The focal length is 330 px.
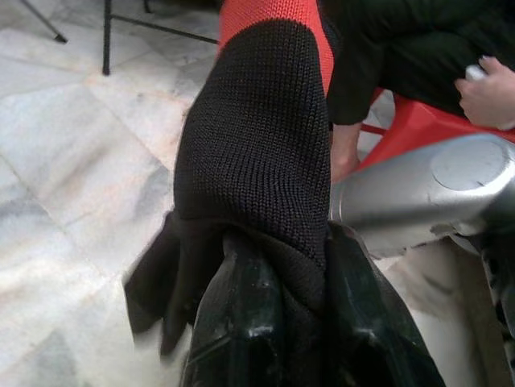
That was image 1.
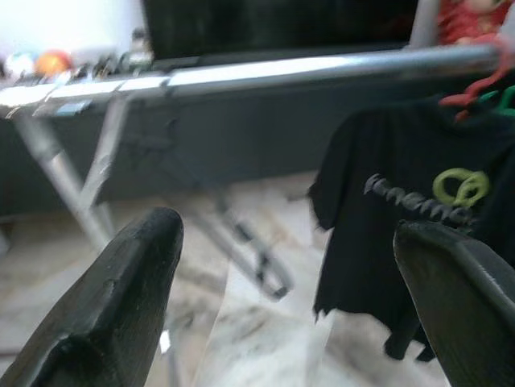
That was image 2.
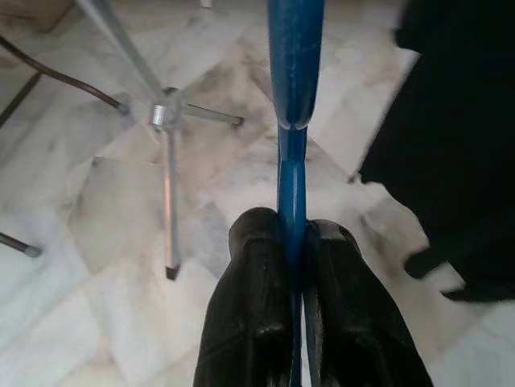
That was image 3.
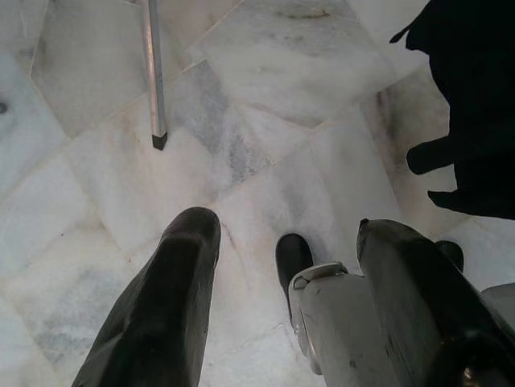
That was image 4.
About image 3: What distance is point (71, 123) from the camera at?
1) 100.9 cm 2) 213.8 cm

1

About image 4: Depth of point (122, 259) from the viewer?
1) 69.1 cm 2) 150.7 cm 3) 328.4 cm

1

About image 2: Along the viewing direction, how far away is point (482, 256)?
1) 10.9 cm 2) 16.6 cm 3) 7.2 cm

3

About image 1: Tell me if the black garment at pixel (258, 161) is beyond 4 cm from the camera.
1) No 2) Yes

2

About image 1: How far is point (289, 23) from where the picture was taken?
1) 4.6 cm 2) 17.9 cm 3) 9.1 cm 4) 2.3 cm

3

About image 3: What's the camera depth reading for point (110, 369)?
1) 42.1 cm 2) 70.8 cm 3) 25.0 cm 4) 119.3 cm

2

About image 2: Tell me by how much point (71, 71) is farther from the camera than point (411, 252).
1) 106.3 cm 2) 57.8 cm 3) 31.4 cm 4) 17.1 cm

1

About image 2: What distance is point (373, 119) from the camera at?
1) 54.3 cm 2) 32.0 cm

1

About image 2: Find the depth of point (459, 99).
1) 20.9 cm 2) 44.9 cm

2

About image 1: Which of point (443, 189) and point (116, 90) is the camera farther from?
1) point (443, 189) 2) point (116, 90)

2

